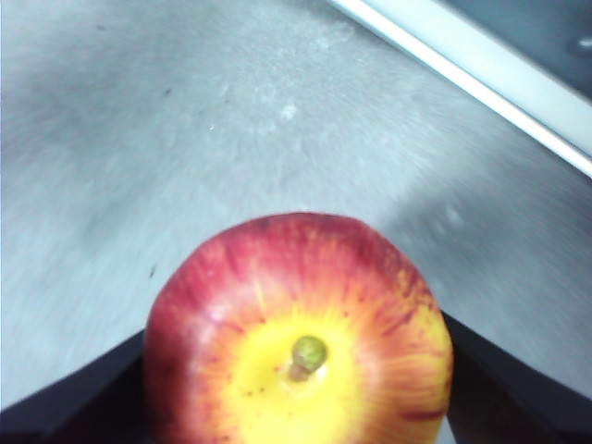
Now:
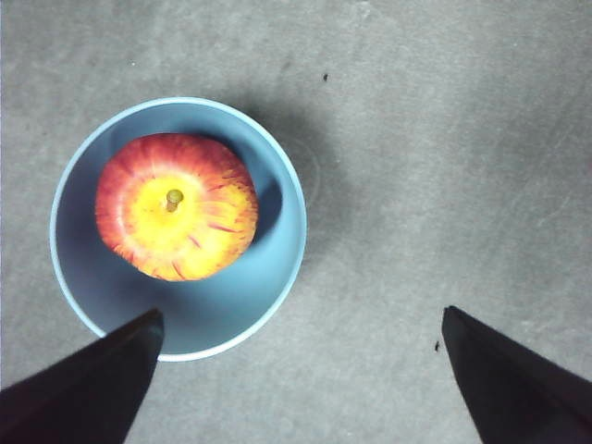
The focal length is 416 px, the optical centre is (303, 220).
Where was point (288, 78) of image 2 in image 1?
out of view
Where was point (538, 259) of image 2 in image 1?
out of view
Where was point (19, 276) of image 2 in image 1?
out of view
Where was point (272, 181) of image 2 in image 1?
out of view
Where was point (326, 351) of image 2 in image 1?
out of view
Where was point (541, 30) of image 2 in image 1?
out of view
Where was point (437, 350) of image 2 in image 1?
out of view
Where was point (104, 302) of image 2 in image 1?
out of view
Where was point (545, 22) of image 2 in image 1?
out of view
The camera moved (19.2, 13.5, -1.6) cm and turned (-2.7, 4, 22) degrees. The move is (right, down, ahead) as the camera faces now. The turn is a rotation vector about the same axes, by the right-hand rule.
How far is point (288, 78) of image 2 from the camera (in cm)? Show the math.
In image 1: out of view, so can't triangulate
Depth ≈ 24.9 cm
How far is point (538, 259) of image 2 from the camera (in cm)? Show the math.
In image 1: out of view, so can't triangulate
Depth ≈ 22.9 cm
